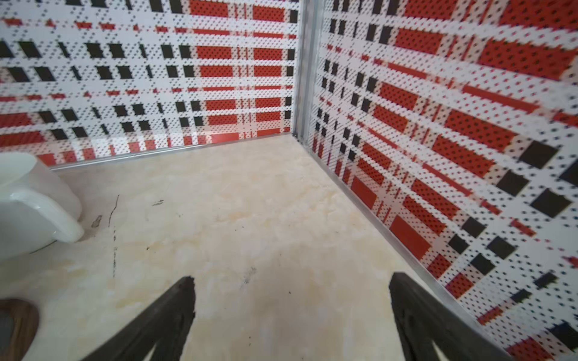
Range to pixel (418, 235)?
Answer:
32.6 centimeters
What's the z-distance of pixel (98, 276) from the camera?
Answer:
23.2 centimeters
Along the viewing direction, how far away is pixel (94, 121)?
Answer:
40.1 centimeters
